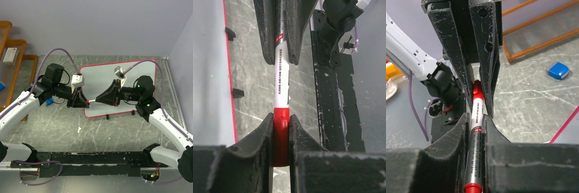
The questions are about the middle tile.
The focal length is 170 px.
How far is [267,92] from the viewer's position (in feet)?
1.362

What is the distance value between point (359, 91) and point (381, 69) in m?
0.128

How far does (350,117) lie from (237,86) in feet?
0.949

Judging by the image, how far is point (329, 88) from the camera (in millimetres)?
463

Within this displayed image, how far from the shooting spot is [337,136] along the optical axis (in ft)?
1.370

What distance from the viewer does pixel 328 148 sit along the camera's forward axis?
40.2cm

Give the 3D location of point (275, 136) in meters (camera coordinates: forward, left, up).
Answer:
(0.114, 0.009, -0.027)

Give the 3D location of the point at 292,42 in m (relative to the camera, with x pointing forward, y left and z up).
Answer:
(0.112, -0.002, 0.035)

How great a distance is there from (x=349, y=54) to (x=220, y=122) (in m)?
0.409

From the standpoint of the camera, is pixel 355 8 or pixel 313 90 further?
pixel 313 90

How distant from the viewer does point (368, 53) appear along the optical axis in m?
0.549

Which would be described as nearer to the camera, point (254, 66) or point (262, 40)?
point (262, 40)

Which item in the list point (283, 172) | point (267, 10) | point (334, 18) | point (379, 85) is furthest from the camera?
point (379, 85)

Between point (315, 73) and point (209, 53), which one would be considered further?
point (315, 73)

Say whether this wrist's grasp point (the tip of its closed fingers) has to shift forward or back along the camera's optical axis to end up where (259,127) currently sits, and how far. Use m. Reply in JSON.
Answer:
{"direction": "back", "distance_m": 0.041}

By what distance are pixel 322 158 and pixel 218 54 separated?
37.2cm

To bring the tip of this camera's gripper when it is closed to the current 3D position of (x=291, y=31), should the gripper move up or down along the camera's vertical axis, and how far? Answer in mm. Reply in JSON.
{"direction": "up", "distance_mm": 60}

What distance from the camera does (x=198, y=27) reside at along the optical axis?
0.323m

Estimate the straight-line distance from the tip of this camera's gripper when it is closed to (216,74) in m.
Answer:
0.239

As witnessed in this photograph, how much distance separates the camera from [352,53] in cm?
53.0

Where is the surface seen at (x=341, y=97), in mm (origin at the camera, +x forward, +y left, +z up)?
(459, -137, -4)

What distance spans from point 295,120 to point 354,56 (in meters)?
0.468

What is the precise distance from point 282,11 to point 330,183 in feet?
0.358

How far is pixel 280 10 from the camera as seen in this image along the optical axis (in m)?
0.113

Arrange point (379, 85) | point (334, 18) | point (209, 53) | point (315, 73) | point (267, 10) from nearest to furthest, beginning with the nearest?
point (267, 10) → point (209, 53) → point (334, 18) → point (315, 73) → point (379, 85)

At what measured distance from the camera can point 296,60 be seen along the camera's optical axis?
0.390 ft

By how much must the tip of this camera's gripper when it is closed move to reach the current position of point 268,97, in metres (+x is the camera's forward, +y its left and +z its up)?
(0.261, 0.045, 0.015)
